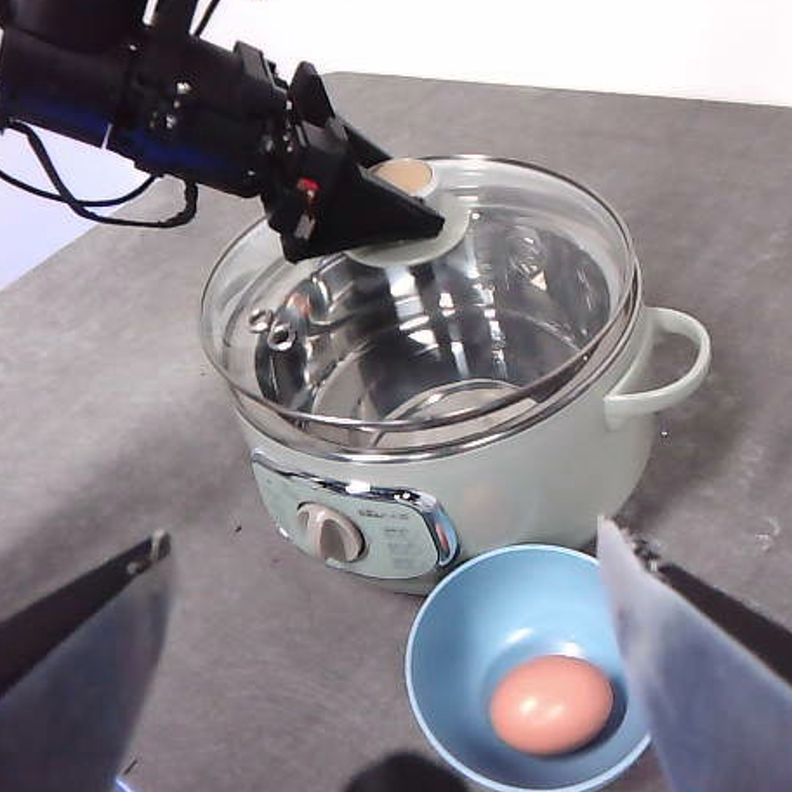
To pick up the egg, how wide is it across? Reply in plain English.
Probably around 0.056 m.

